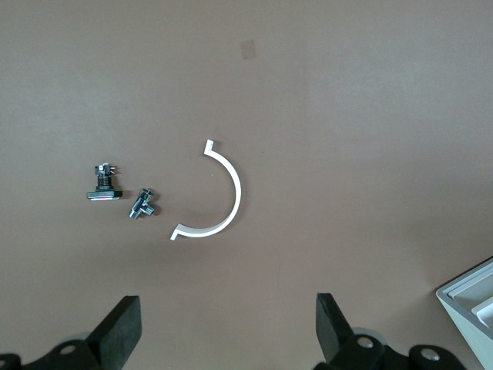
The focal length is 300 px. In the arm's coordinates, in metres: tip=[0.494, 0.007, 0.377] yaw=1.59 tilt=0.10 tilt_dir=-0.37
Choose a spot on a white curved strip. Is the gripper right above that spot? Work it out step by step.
White curved strip: pixel (183, 230)
Going straight down, the gripper lands at: (251, 184)
Error right in the image: about -0.127 m
Error up in the image: about -0.082 m
Image right, in the arm's axes = (cos(yaw), sin(yaw)) = (cos(1.59), sin(1.59)) = (-0.019, 1.000)
Image up, in the arm's axes = (-sin(yaw), cos(yaw)) = (-1.000, -0.019)
Move = error right * image right + error up * image up = -0.127 * (-0.019, 1.000) + (-0.082) * (-1.000, -0.019) = (0.084, -0.125) m
Target = tip + move = (0.494, 0.007) + (0.084, -0.125) = (0.578, -0.118) m
Distance to move = sqrt(0.084^2 + (-0.125)^2) = 0.151 m
Lined up (within 0.02 m)? 0.151 >= 0.02, so no
